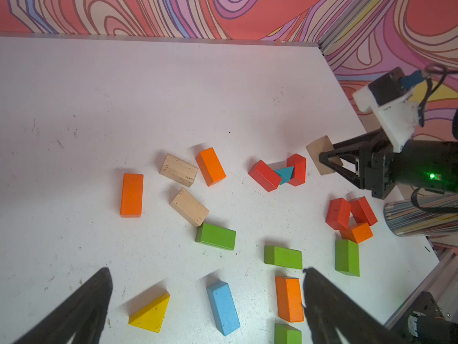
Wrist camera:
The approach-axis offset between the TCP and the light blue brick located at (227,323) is 3.6 inches.
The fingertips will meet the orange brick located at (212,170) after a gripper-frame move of 0.6 inches to the right, 2.9 inches down and 9.9 inches forward.
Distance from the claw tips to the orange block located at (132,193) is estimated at 8.9 inches.
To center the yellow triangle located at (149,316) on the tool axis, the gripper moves 2.9 inches to the left and 7.4 inches down.
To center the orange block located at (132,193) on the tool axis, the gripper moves 4.3 inches to the left and 2.9 inches down.
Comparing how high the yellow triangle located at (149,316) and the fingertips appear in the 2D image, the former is lower.
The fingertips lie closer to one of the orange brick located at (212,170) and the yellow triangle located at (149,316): the yellow triangle.
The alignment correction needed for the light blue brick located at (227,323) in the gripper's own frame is 1.3 inches to the right and 8.8 inches down.
